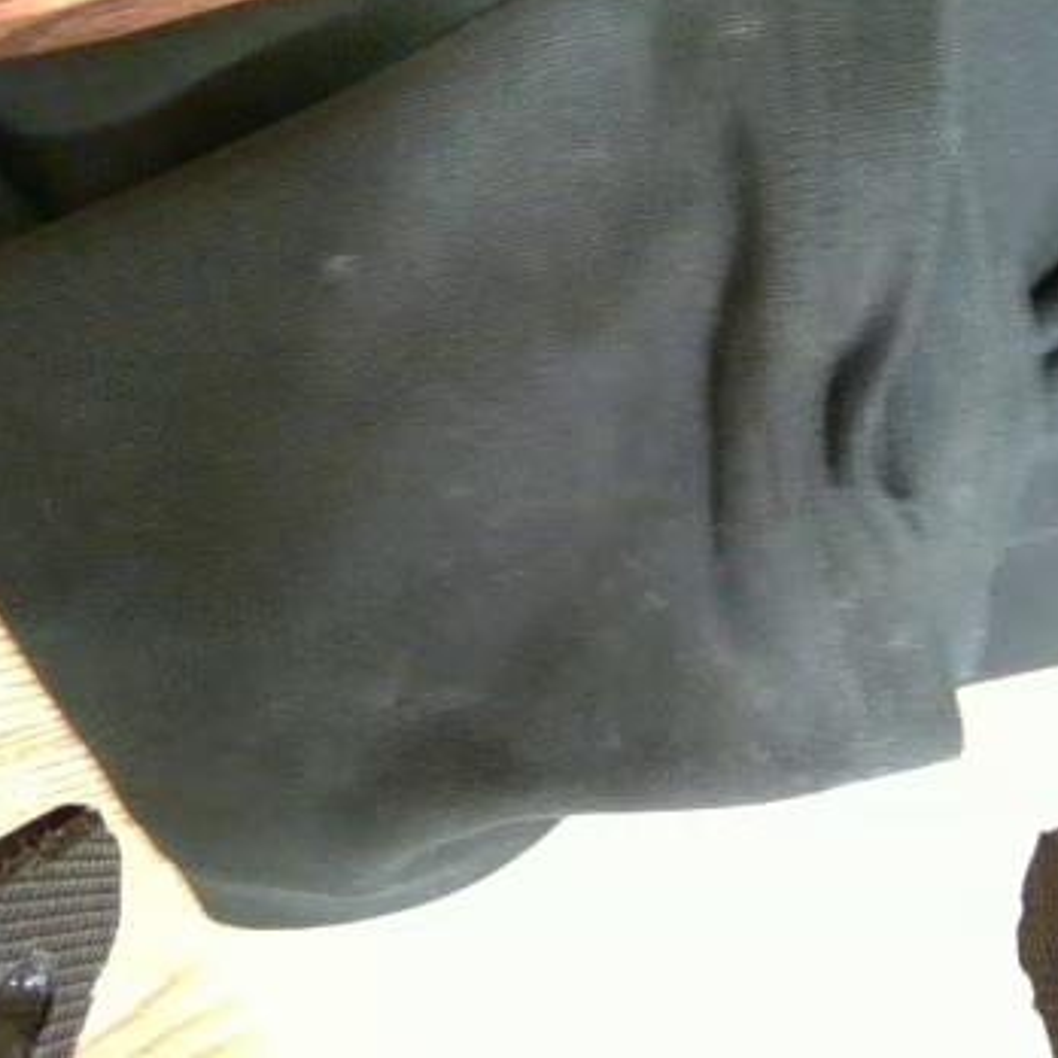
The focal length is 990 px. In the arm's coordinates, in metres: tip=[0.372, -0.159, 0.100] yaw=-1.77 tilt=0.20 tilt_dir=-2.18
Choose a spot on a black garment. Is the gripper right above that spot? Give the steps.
Black garment: at (472, 345)
Going straight down, the gripper lands at: (472, 435)
Error right in the image: about 0.001 m
Error up in the image: about 0.016 m
Image right, in the arm's axes = (cos(yaw), sin(yaw)) = (cos(-1.77), sin(-1.77)) = (-0.198, -0.980)
Image up, in the arm's axes = (-sin(yaw), cos(yaw)) = (0.980, -0.198)
Move = error right * image right + error up * image up = 0.001 * (-0.198, -0.980) + 0.016 * (0.980, -0.198) = (0.015, -0.004) m
New position = tip + move = (0.372, -0.159) + (0.015, -0.004) = (0.387, -0.163) m
Length of the move = sqrt(0.015^2 + (-0.004)^2) = 0.016 m
Lined up (within 0.02 m)? 0.016 < 0.02, so yes
